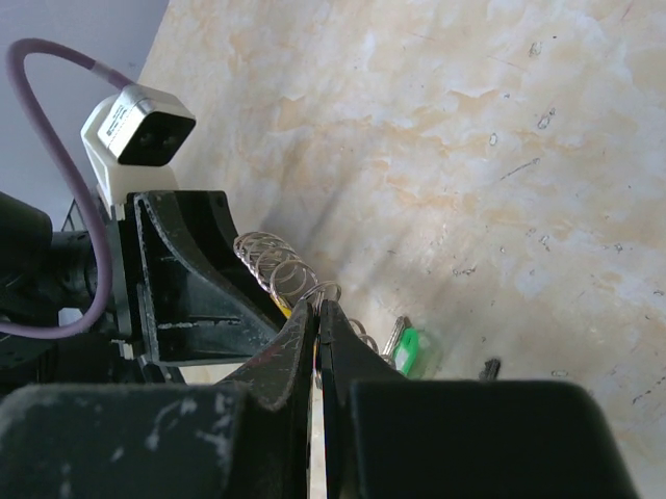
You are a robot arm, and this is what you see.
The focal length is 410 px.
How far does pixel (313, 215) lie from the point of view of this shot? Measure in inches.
11.1 inches
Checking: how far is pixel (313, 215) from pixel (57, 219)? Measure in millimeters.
544 millimeters
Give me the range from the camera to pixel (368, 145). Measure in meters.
0.260 meters
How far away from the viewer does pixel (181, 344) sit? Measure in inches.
9.0 inches
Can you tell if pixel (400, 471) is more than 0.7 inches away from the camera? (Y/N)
Y
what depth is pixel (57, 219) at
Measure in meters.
0.631 meters
